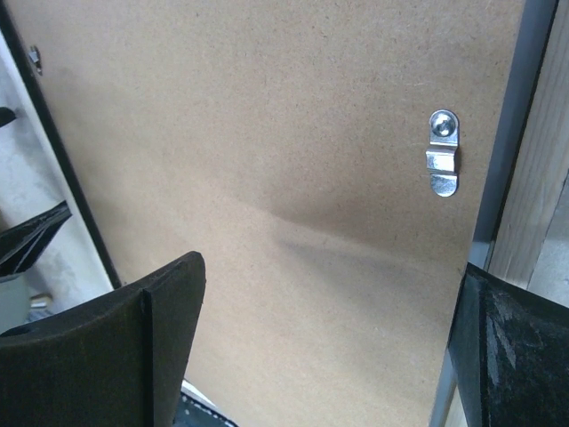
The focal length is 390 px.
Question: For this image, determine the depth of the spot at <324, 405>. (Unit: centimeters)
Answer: 25.2 cm

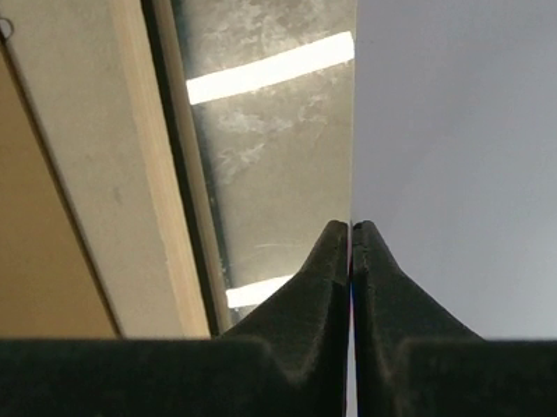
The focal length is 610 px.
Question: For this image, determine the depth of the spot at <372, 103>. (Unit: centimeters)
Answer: 23.6 cm

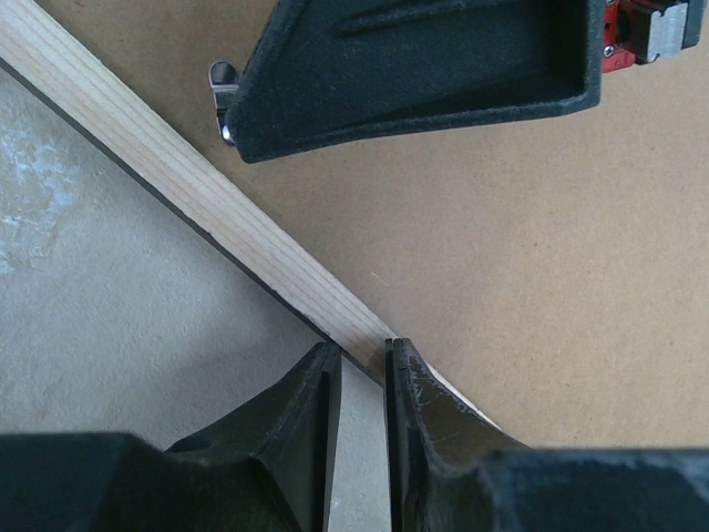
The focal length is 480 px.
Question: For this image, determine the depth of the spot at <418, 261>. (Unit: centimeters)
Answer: 16.4 cm

